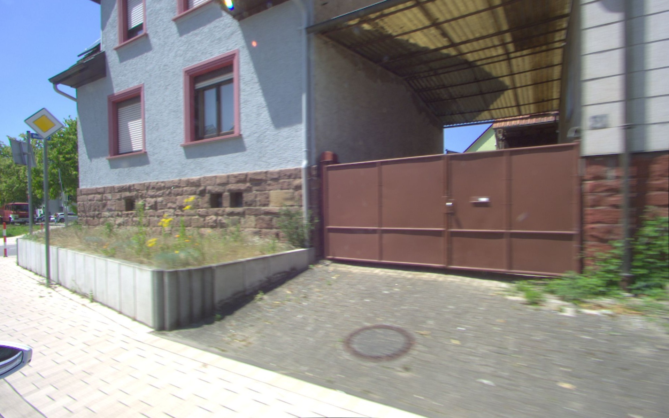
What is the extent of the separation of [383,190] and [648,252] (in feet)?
10.7

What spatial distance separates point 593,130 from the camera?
13.3 ft

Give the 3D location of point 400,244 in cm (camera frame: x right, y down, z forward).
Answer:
(102, 43, 531)

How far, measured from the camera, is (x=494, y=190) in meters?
4.62

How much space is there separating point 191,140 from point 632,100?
7.90 m

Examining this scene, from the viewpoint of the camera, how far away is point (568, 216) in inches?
166

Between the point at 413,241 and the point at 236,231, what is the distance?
3.17 m

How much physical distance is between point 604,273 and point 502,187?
1467 millimetres

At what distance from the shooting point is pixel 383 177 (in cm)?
543

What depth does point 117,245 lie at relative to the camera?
613 cm

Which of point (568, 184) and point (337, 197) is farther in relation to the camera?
point (337, 197)

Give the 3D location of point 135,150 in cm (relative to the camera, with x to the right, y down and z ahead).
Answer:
(-555, -173, 954)

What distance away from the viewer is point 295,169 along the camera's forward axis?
20.9 ft

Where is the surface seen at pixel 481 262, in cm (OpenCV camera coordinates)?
(201, 62, 470)

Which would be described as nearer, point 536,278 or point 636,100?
point 636,100

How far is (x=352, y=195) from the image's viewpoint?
5.79 m

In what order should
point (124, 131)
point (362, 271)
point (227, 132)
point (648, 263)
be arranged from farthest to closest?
point (124, 131) → point (227, 132) → point (362, 271) → point (648, 263)

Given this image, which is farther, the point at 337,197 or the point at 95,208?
the point at 95,208

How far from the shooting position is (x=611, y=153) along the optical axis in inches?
156

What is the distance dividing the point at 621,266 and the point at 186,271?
195 inches

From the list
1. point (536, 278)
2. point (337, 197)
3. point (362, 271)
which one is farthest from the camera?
point (337, 197)

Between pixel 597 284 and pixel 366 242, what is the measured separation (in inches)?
120

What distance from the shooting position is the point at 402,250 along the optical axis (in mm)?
5293
